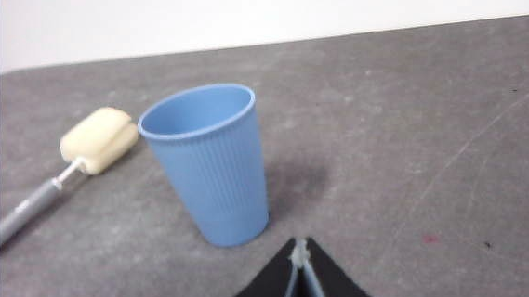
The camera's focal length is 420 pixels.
**Q: lateral offset of the cup at <212, 163> from the end effector's fingertips. A rough figure will do.**
2 in to the left

**The cup at <212, 163>: how far in front of the fingers, along the direction the hand points? A rough figure will do.**
about 6 in

